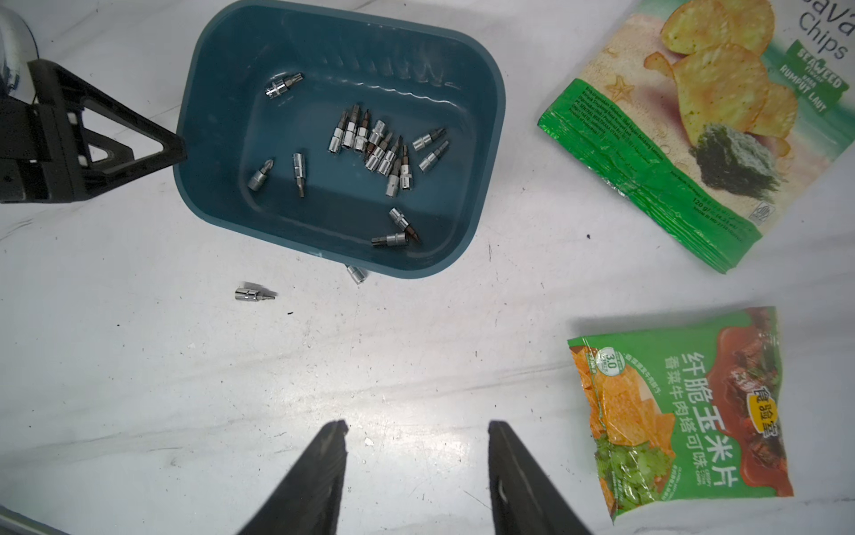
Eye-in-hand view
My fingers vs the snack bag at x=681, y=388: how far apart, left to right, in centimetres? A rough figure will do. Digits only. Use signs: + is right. 20
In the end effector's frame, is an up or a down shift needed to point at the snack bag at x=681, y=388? down
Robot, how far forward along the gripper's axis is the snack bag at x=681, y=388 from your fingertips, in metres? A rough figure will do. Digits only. 0.11
